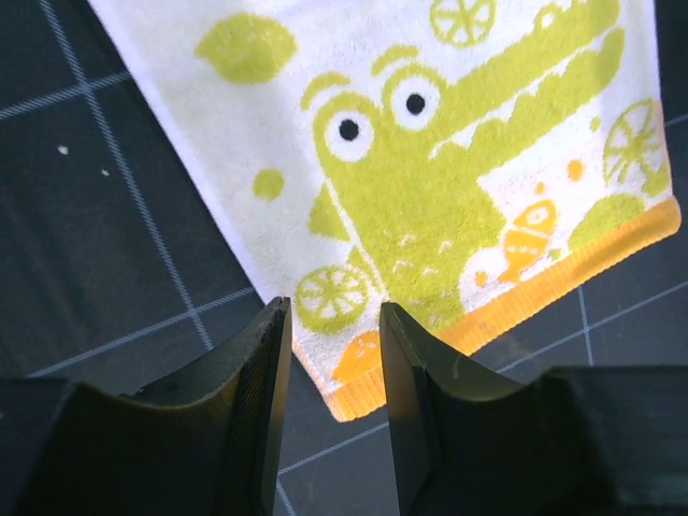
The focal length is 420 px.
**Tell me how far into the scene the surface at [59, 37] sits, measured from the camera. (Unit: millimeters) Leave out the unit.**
169

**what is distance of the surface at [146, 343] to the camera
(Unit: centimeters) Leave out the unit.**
20.6

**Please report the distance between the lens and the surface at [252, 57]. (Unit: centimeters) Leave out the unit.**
17.9

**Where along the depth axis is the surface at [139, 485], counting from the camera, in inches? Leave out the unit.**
1.8

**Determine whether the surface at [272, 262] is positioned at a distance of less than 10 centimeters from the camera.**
No

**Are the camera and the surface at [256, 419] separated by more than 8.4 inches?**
No

